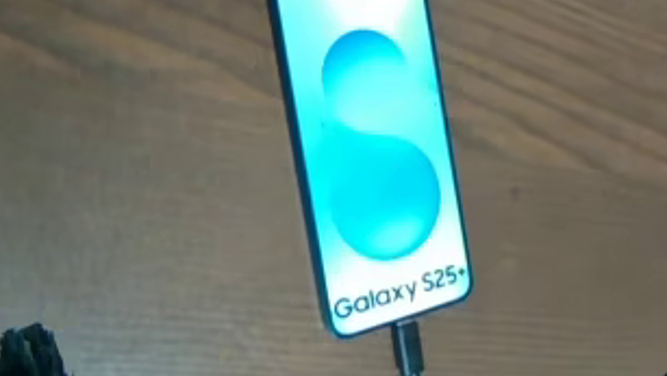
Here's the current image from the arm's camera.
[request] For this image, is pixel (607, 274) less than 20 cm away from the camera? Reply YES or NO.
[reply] NO
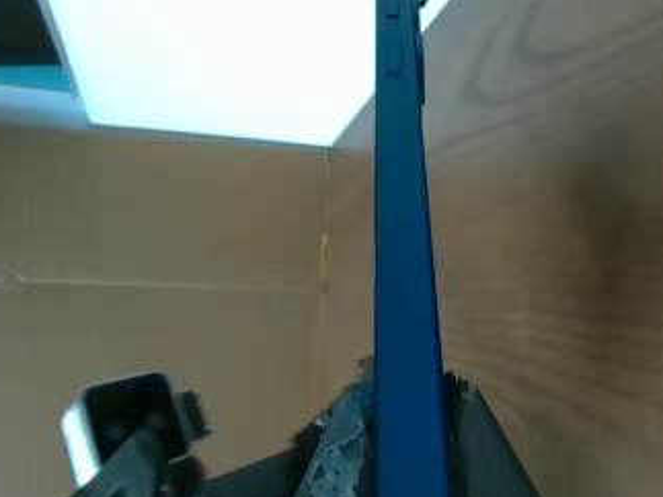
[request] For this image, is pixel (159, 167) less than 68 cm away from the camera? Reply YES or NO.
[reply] NO
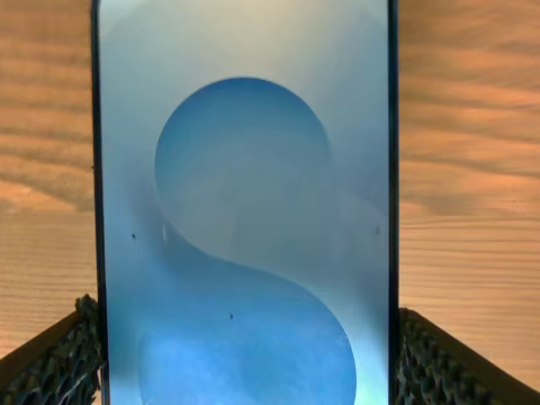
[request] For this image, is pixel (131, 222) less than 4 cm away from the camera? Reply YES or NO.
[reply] NO
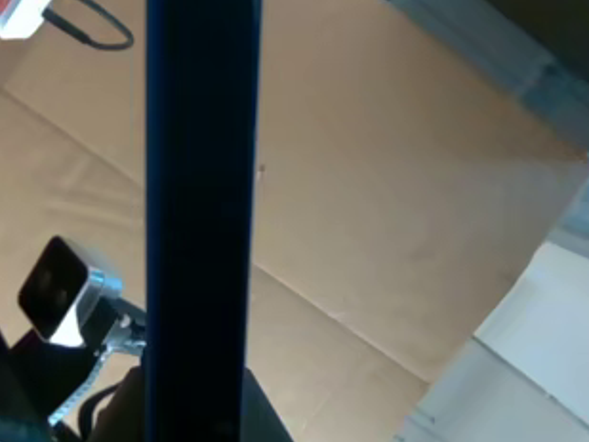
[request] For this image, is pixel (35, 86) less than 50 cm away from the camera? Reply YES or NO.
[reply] NO
